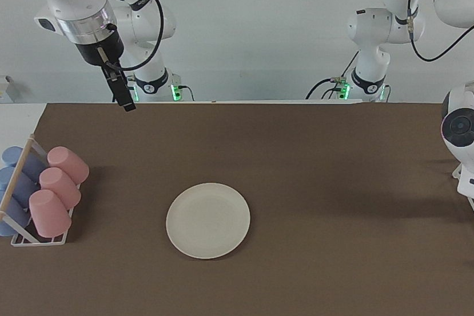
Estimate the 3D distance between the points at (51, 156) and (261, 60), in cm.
122.3
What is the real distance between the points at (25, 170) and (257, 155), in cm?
63.3
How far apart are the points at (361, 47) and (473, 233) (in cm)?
68.3
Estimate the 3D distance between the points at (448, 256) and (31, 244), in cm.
109.4
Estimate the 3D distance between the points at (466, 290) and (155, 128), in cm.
101.5
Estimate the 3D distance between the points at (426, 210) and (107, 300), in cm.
87.9
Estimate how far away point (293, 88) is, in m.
2.023
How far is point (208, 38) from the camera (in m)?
1.732
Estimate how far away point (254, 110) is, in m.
1.228
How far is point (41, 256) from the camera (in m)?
0.905
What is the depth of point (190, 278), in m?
0.881
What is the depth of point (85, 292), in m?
0.857
